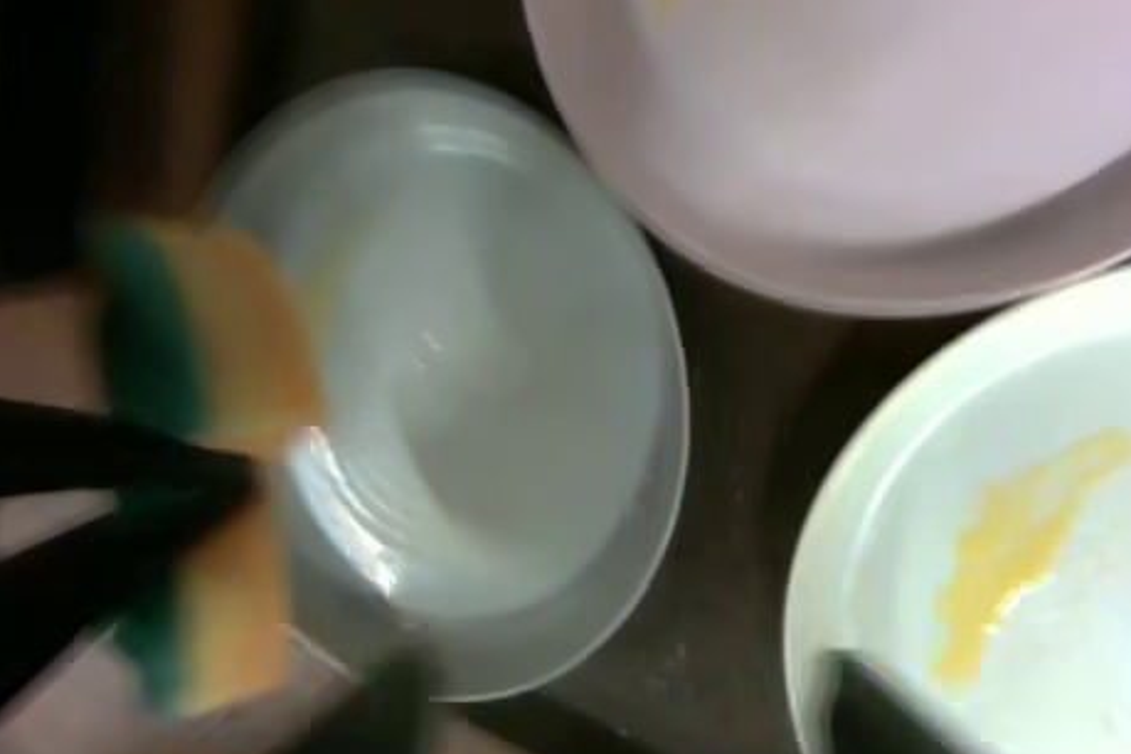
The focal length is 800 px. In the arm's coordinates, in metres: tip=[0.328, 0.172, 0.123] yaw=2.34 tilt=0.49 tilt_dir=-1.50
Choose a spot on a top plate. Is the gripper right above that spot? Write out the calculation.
Top plate: pixel (908, 141)
Going straight down, the gripper lands at: (807, 469)
Error right in the picture ≈ 0.023 m
Error up in the picture ≈ 0.085 m
Picture right, in the arm's axes = (cos(yaw), sin(yaw)) = (cos(2.34), sin(2.34)) = (-0.696, 0.718)
Picture up, in the arm's axes = (-sin(yaw), cos(yaw)) = (-0.718, -0.696)
Move = error right × picture right + error up × picture up = 0.023 × (-0.696, 0.718) + 0.085 × (-0.718, -0.696) = (-0.077, -0.043) m
Goal = tip + move = (0.328, 0.172) + (-0.077, -0.043) = (0.251, 0.129) m
Length of the move = √((-0.077)² + (-0.043)²) = 0.088 m
Lined up (within 0.02 m)? 0.088 ≥ 0.02, so no
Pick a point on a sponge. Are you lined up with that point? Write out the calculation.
Sponge: pixel (208, 360)
Going straight down, the gripper lands at: (807, 469)
Error right in the picture ≈ -0.126 m
Error up in the picture ≈ 0.031 m
Picture right, in the arm's axes = (cos(yaw), sin(yaw)) = (cos(2.34), sin(2.34)) = (-0.696, 0.718)
Picture up, in the arm's axes = (-sin(yaw), cos(yaw)) = (-0.718, -0.696)
Move = error right × picture right + error up × picture up = -0.126 × (-0.696, 0.718) + 0.031 × (-0.718, -0.696) = (0.065, -0.112) m
Goal = tip + move = (0.328, 0.172) + (0.065, -0.112) = (0.393, 0.060) m
Length of the move = √(0.065² + (-0.112)²) = 0.129 m
Lined up (within 0.02 m)? 0.129 ≥ 0.02, so no
